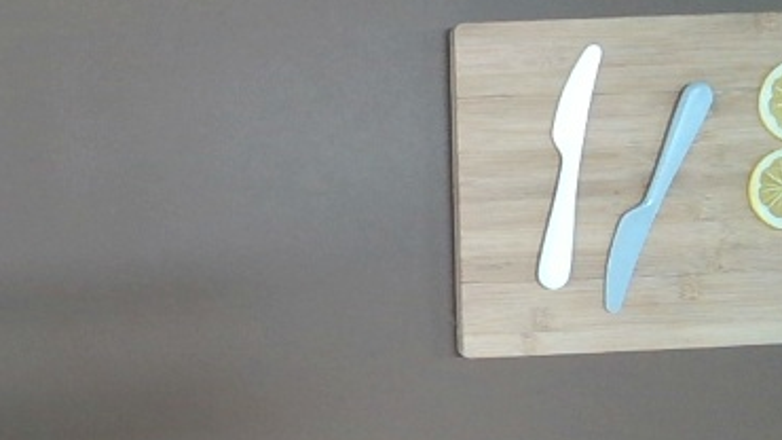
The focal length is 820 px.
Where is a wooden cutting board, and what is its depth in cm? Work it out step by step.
Pixel: (719, 282)
Edge pixels: (678, 18), (689, 346)
Size in pixels = √((689 − 678)² + (346 − 18)²) = 328 px
Physical size ≈ 23.5 cm
Depth = focal length × physical size ÷ size in pixels = 820 × 23.5 ÷ 328 = 58.8 cm
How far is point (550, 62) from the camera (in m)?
0.575
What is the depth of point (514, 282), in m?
0.589
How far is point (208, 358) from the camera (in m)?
0.601
